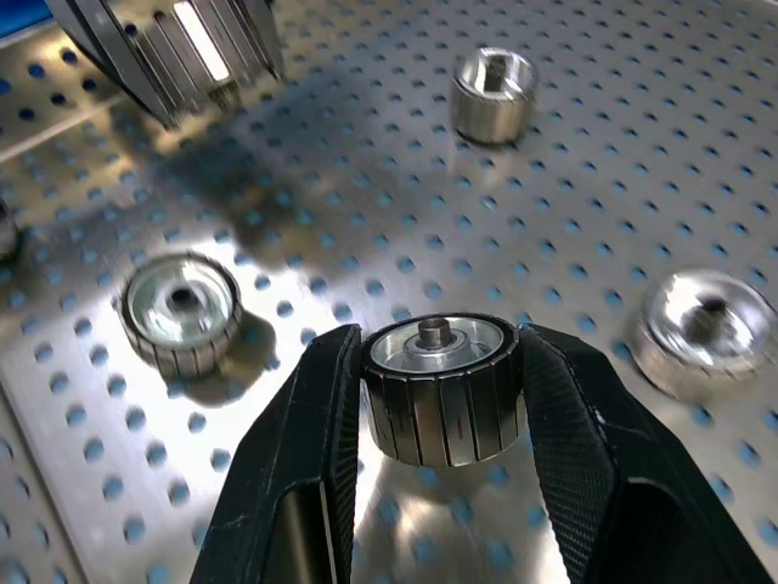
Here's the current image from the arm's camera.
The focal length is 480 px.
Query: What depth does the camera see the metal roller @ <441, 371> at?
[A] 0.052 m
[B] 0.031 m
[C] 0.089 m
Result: C
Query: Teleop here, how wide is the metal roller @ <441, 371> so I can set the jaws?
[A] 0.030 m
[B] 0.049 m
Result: A
